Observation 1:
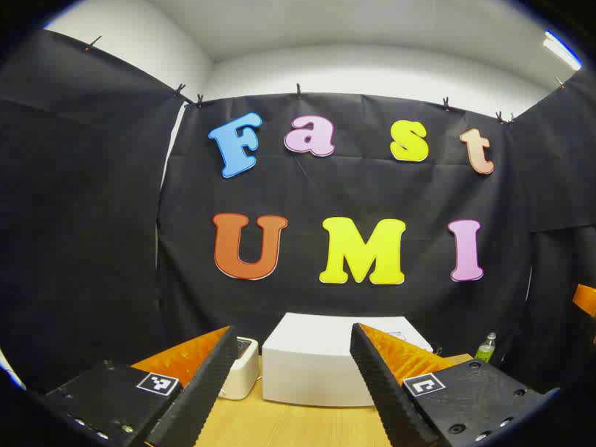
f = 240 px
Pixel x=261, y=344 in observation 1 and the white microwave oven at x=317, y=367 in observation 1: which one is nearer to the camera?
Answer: The white microwave oven at x=317, y=367 in observation 1.
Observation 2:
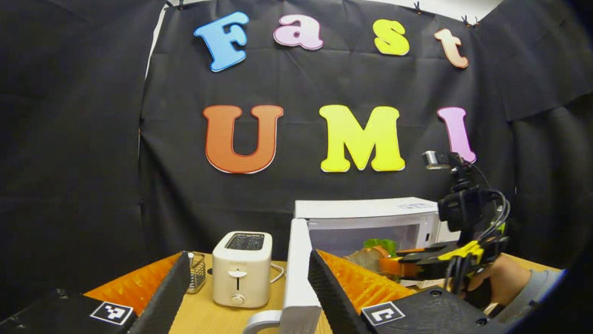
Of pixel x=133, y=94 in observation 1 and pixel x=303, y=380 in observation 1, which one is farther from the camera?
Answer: Pixel x=133, y=94 in observation 1.
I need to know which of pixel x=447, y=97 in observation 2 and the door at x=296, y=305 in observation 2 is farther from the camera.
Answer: Pixel x=447, y=97 in observation 2.
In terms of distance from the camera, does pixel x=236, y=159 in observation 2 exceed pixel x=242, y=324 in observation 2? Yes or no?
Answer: Yes.
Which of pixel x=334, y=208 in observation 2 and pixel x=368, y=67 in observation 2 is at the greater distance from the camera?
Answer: Pixel x=368, y=67 in observation 2.
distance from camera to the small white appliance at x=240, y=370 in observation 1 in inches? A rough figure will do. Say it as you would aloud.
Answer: Eighteen inches.
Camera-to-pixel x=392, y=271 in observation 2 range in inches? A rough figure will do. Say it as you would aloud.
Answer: Ten inches.
